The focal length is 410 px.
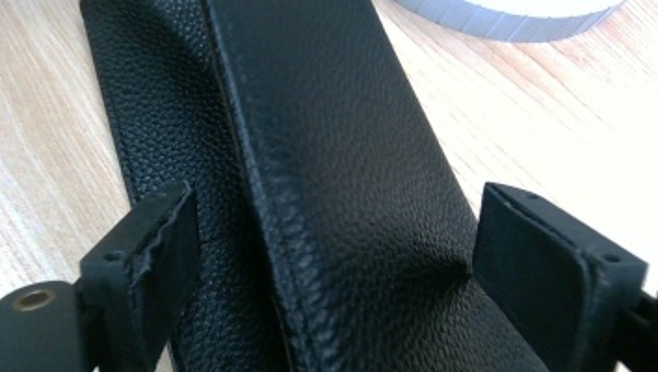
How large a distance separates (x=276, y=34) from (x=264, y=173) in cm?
3.7

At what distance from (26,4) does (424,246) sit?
0.515 feet

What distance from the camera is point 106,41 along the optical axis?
13.1 centimetres

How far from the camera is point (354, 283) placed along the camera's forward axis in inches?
2.97

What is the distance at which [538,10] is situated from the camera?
16.5 centimetres

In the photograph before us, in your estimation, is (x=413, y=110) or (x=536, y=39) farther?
(x=536, y=39)

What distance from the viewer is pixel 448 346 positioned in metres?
0.083

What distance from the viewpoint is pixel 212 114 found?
11.7 cm

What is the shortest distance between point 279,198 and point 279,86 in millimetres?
26

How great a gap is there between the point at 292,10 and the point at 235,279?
6.9 cm

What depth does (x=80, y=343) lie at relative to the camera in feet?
0.159

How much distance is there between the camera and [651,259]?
15.6cm

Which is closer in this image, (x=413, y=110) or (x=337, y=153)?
(x=337, y=153)

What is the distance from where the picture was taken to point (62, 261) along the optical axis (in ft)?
0.373

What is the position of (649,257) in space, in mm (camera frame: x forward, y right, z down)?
(156, 117, 26)

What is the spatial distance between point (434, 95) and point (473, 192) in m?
0.040

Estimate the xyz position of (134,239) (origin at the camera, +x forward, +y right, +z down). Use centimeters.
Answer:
(6.4, -3.2, 0.9)

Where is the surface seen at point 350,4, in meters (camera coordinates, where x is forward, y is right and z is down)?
(0.123, 0.006, -0.056)

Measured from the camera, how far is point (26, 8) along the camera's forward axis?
13.5cm

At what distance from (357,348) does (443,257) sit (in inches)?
1.34

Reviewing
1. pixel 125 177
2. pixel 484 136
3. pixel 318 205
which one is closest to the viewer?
pixel 318 205

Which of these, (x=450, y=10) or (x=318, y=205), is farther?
(x=450, y=10)

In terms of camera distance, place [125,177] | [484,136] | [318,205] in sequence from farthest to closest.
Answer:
[484,136] → [125,177] → [318,205]
